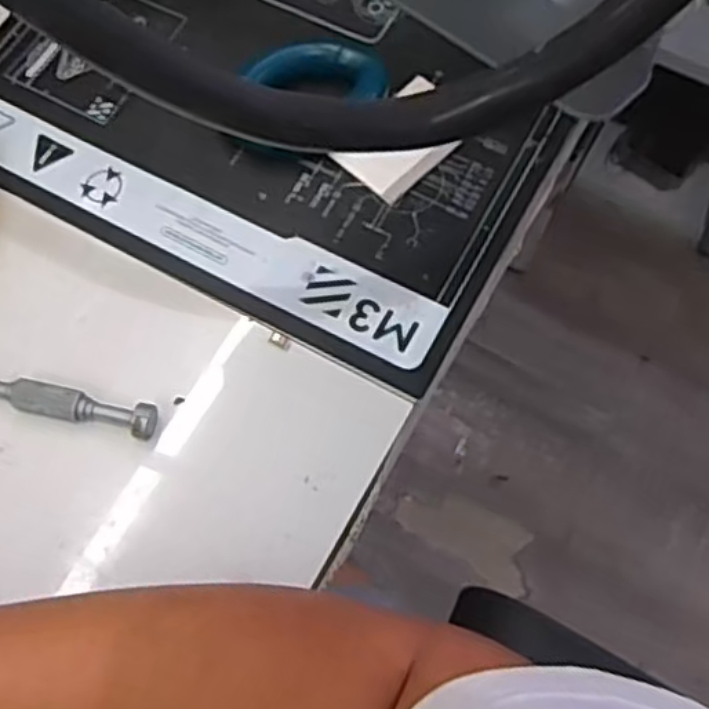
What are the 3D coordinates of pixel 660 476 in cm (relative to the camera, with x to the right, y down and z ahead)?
(42.5, 17.5, 124.6)

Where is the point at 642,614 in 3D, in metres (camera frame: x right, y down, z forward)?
(0.372, 0.344, 1.148)

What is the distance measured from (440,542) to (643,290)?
0.507 metres

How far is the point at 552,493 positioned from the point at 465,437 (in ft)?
0.459

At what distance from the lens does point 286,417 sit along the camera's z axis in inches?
16.75

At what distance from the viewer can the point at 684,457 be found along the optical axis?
1261 millimetres

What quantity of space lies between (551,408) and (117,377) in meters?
0.949

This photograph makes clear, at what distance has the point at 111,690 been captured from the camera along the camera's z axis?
0.288 m

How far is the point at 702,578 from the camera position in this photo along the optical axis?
45.92 inches

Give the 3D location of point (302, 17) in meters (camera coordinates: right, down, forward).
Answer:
(-0.034, -0.205, 0.527)

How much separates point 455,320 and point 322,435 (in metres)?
0.094

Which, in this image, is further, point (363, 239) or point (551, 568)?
point (551, 568)

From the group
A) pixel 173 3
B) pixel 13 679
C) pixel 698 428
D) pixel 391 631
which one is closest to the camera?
pixel 13 679

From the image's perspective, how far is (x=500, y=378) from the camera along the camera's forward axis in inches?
50.33

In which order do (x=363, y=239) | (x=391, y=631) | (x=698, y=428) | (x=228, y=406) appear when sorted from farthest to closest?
(x=698, y=428), (x=363, y=239), (x=228, y=406), (x=391, y=631)

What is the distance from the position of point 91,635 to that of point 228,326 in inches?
7.40

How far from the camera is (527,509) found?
1.192 metres

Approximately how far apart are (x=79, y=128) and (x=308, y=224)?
147 millimetres

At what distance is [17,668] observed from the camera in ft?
0.917

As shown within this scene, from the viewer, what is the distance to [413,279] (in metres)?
0.459

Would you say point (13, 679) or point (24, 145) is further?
point (24, 145)

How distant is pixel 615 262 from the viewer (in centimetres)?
134.5

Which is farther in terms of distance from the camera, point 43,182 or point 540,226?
point 540,226
